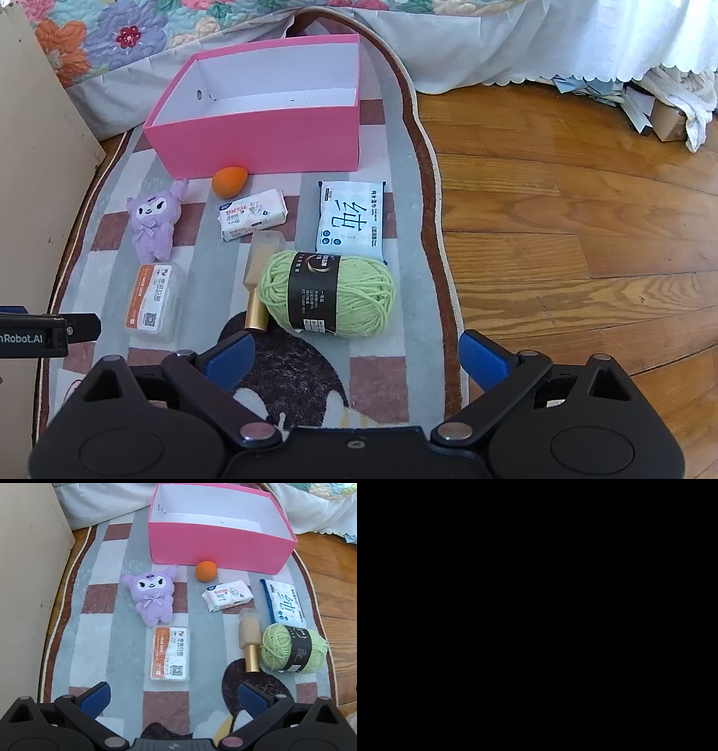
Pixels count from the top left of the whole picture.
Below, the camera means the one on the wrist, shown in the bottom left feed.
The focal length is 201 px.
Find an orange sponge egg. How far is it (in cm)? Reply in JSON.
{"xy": [205, 570], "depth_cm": 36.1}
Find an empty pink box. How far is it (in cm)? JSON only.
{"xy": [220, 549], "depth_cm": 35.2}
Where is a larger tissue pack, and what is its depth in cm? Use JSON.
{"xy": [284, 603], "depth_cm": 35.3}
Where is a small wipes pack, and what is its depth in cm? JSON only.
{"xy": [227, 595], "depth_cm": 35.3}
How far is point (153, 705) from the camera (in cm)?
30.3
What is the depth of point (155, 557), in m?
0.38
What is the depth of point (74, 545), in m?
0.44
